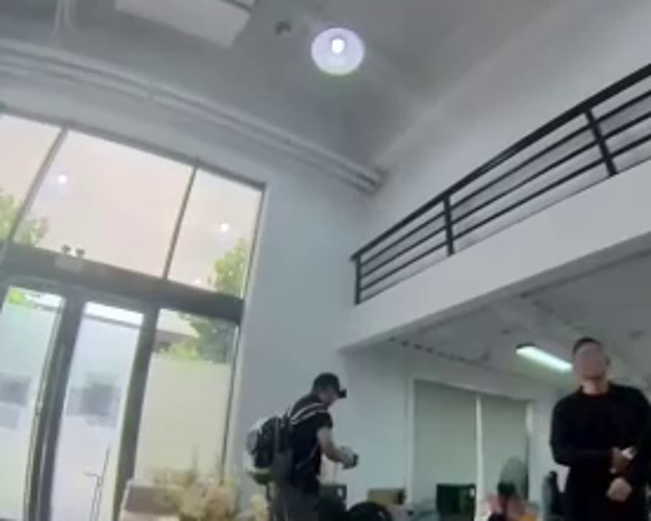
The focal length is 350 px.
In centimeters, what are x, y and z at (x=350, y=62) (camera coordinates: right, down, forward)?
(24.3, -208.8, 369.2)

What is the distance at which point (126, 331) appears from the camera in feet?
10.701

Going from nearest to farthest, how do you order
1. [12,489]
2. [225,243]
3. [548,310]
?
[12,489] < [548,310] < [225,243]

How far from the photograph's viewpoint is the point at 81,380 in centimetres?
284.0

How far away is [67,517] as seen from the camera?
221.1cm

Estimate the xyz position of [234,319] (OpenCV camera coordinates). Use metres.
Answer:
(-1.002, 0.623, 3.829)

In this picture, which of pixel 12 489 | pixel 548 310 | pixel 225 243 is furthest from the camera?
pixel 225 243

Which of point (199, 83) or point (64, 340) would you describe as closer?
point (64, 340)

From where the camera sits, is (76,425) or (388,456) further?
(388,456)

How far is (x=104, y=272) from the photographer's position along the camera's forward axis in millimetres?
3324

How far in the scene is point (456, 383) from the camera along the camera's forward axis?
498.4 cm

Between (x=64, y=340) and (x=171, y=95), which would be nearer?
(x=64, y=340)

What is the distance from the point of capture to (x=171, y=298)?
3.571 metres

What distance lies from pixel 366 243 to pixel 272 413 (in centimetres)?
234.5

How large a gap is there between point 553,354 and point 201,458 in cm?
397.8

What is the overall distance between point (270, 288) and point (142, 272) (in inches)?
54.17

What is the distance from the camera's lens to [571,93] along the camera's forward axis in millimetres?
2708

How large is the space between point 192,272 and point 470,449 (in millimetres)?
4658

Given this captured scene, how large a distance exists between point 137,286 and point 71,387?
1.188 m

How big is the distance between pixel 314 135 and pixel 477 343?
3543mm

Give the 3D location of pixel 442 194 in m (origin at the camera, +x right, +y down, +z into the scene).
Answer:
(1.160, -0.692, 3.577)

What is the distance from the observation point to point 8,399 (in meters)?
2.428

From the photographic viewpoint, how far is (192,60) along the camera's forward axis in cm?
446.2
